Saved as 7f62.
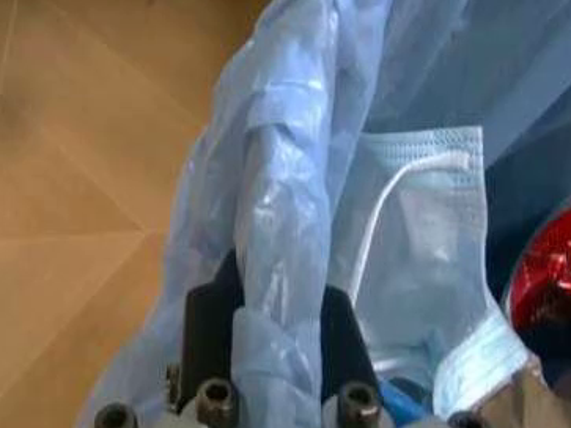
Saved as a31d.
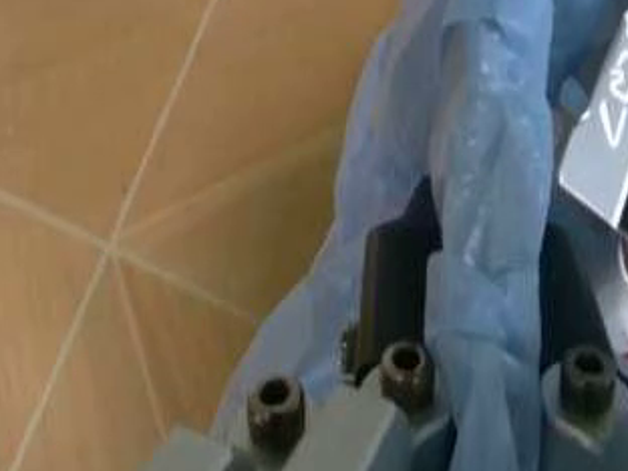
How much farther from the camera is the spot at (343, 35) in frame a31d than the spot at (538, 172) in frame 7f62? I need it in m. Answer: 0.186
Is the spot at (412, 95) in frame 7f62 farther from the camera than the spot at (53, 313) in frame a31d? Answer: No.
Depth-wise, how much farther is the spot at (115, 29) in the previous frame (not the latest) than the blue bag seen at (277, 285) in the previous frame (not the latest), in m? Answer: 0.641
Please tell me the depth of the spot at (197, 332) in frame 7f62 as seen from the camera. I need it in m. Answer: 0.105
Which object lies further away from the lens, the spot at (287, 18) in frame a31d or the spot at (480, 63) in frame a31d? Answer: spot at (287, 18) in frame a31d
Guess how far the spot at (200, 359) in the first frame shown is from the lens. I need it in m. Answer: 0.100
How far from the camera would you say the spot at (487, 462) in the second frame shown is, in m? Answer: 0.089
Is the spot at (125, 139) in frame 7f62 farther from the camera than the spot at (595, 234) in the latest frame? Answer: Yes.
